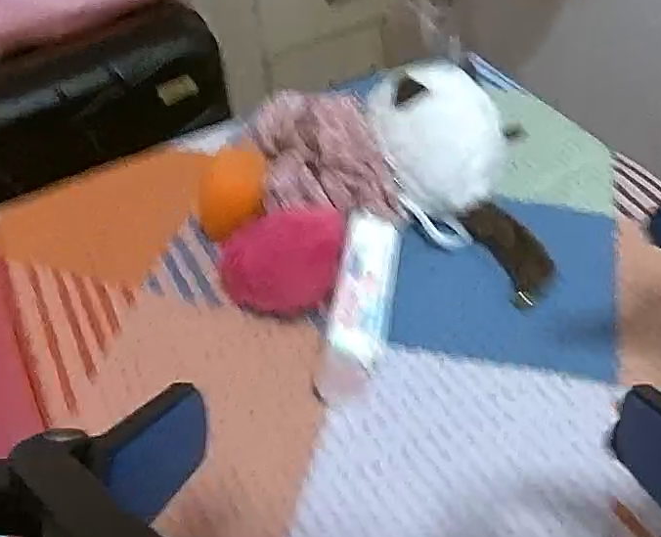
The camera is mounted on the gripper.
Prompt: Guess how far the surface at [462, 238] is from the lens. Measure in cm.
Response: 37.0 cm

Prompt: Tell me the distance from the viewpoint to the surface at [479, 229]. Measure in cm.
Response: 36.5 cm

Prompt: Looking at this photo, what's the depth of the surface at [199, 499]? Measure in cm.
Response: 28.4 cm

